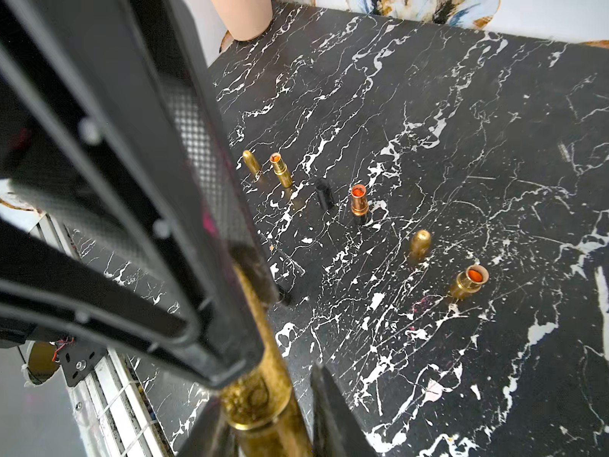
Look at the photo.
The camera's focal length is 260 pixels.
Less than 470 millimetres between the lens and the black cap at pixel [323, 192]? yes
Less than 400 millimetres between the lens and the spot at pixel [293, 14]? no
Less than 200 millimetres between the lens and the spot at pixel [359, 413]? no
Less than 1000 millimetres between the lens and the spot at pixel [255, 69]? yes
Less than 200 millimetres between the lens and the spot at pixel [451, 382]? no
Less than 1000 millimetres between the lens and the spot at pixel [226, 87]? yes
